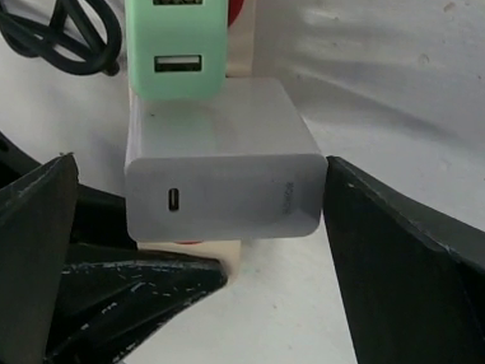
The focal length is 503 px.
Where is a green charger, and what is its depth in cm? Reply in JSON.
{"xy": [177, 18], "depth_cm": 12.9}
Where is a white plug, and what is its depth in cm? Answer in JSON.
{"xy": [224, 158], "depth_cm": 12.8}
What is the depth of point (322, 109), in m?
0.20
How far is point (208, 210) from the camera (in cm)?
13.2
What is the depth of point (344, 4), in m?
0.18
